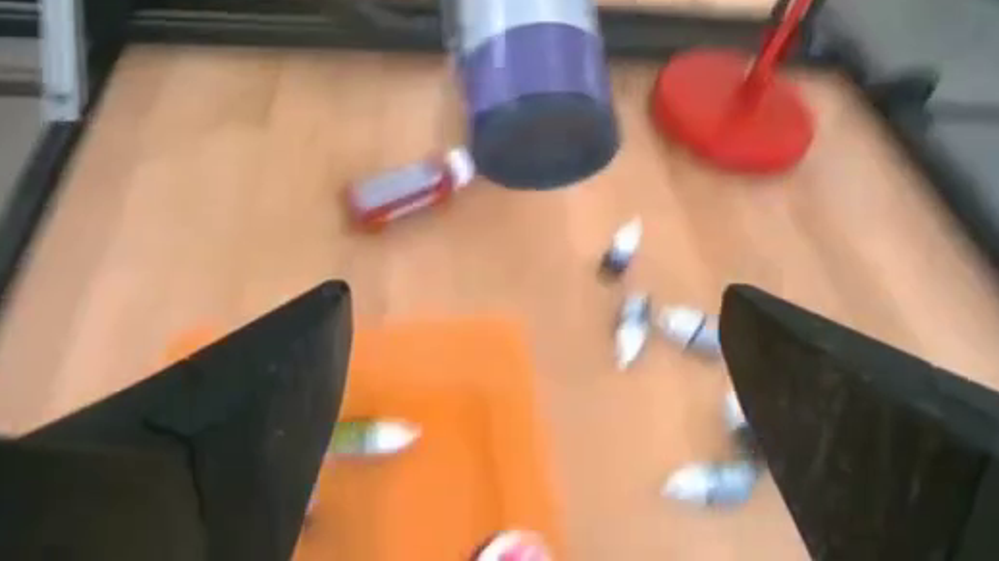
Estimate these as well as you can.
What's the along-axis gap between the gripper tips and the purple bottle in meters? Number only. 0.044
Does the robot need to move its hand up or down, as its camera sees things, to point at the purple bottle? up
